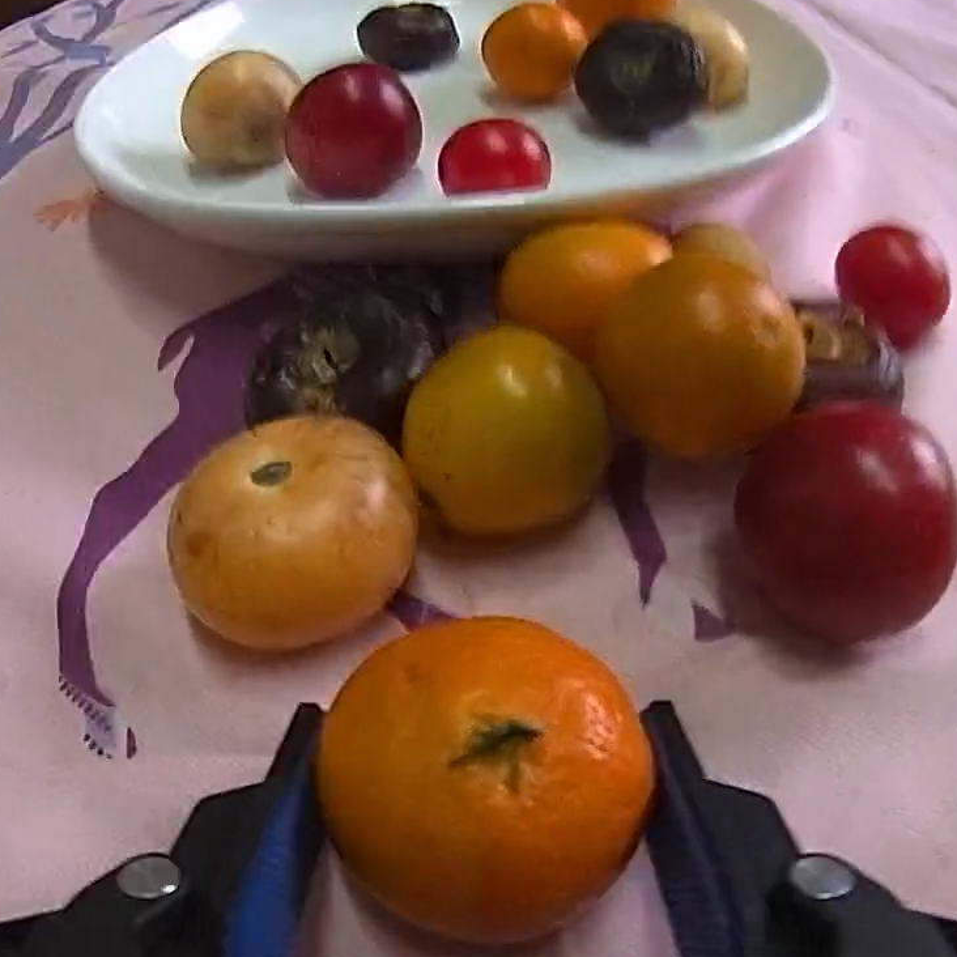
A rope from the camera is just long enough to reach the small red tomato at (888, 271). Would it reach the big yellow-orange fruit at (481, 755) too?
Yes.
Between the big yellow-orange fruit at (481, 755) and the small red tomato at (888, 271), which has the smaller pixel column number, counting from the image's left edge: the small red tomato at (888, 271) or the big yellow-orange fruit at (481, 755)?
The big yellow-orange fruit.
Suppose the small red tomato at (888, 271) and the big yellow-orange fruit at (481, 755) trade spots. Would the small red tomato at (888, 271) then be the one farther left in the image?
Yes.
